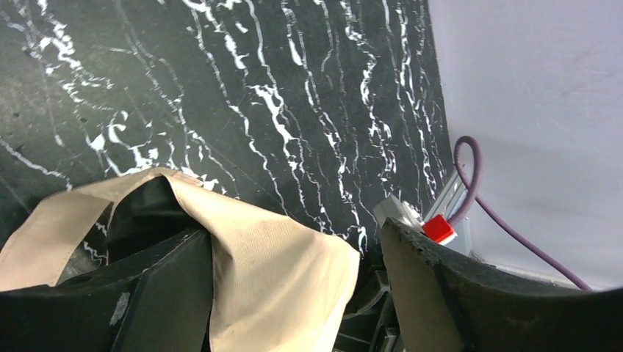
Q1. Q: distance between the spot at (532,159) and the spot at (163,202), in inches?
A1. 26.1 in.

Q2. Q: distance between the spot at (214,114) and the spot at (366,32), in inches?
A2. 9.8 in.

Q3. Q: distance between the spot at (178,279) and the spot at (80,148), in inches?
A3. 5.8 in.

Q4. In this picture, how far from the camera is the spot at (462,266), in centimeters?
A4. 8.2 cm.

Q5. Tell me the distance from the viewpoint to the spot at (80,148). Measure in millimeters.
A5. 189 mm.

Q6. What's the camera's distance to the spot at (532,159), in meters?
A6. 0.585 m.

